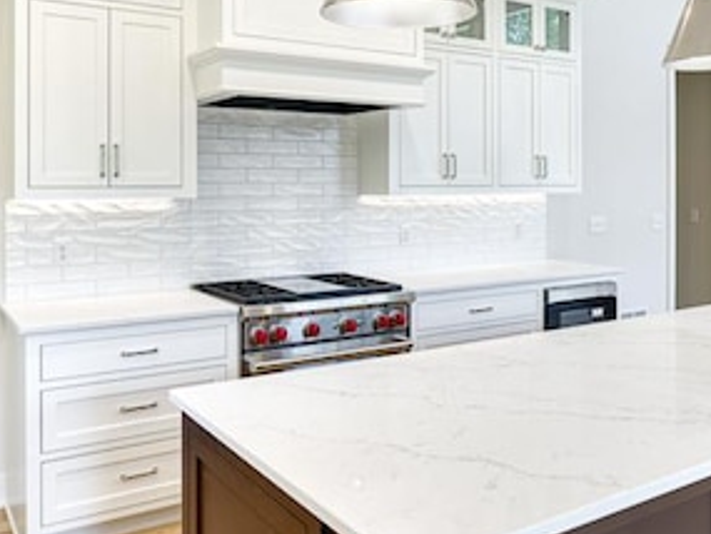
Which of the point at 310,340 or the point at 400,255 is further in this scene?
the point at 400,255

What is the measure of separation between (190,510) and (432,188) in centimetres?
241

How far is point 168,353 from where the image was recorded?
10.6 feet

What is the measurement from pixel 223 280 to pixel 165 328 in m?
0.66

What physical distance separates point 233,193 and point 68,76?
98 cm

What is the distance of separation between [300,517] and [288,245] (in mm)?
2590

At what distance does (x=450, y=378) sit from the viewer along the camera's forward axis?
2.06 metres

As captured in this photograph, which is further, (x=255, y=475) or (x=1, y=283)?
(x=1, y=283)

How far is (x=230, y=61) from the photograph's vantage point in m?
3.15

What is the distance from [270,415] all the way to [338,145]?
8.25 ft

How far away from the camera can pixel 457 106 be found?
410cm

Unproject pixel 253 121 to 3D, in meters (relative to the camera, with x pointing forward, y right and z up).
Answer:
(3.84, -0.49, 0.72)

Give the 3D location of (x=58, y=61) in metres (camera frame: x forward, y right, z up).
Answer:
(3.09, -1.15, 0.81)

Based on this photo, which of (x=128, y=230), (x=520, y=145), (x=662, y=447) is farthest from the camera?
(x=520, y=145)

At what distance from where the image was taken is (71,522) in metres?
3.12

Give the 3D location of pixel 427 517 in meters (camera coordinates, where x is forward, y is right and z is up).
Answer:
(1.26, 0.11, -0.38)

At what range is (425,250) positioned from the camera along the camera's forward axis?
4.46 m

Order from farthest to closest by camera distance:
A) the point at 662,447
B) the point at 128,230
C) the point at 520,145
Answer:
the point at 520,145
the point at 128,230
the point at 662,447

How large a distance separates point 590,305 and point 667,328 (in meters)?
1.72

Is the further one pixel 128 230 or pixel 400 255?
pixel 400 255

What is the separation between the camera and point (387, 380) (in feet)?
6.67

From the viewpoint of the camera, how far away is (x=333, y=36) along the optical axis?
3.36m

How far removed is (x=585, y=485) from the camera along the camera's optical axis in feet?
4.49
